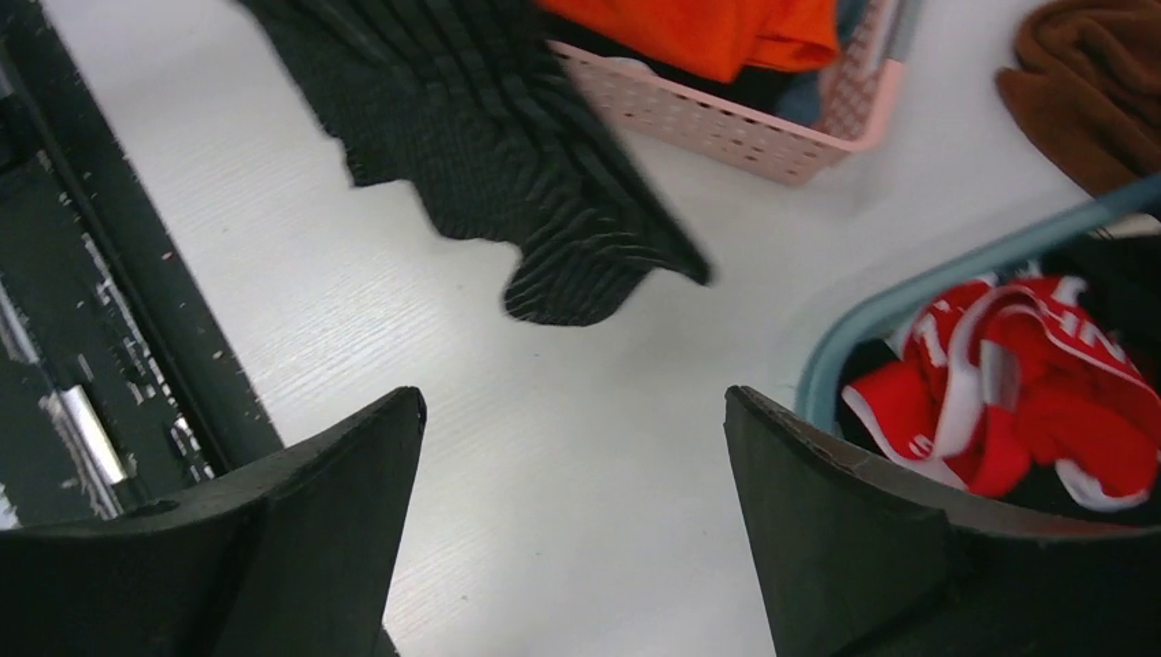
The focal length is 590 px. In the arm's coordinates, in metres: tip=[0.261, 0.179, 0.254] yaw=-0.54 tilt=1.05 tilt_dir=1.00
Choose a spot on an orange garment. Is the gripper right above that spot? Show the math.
Orange garment: at (711, 37)
Where the gripper would land: (557, 414)
Error right in the image: about 0.084 m
Error up in the image: about 0.209 m
Image right, in the arm's axes = (cos(yaw), sin(yaw)) = (cos(-0.54), sin(-0.54)) = (0.858, -0.514)
Image up, in the arm's axes = (-sin(yaw), cos(yaw)) = (0.514, 0.858)
Move = error right * image right + error up * image up = 0.084 * (0.858, -0.514) + 0.209 * (0.514, 0.858) = (0.179, 0.136) m
Target = tip + move = (0.261, 0.179) + (0.179, 0.136) = (0.440, 0.315) m
Distance to move = sqrt(0.179^2 + 0.136^2) = 0.225 m
Lined up (within 0.02 m)? 0.225 >= 0.02, so no
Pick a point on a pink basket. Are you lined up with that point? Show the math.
Pink basket: at (783, 151)
Where the gripper would land: (557, 414)
Error right in the image: about 0.142 m
Error up in the image: about 0.164 m
Image right, in the arm's axes = (cos(yaw), sin(yaw)) = (cos(-0.54), sin(-0.54)) = (0.858, -0.514)
Image up, in the arm's axes = (-sin(yaw), cos(yaw)) = (0.514, 0.858)
Move = error right * image right + error up * image up = 0.142 * (0.858, -0.514) + 0.164 * (0.514, 0.858) = (0.206, 0.068) m
Target = tip + move = (0.261, 0.179) + (0.206, 0.068) = (0.467, 0.247) m
Distance to move = sqrt(0.206^2 + 0.068^2) = 0.217 m
Lined up (within 0.02 m)? 0.217 >= 0.02, so no
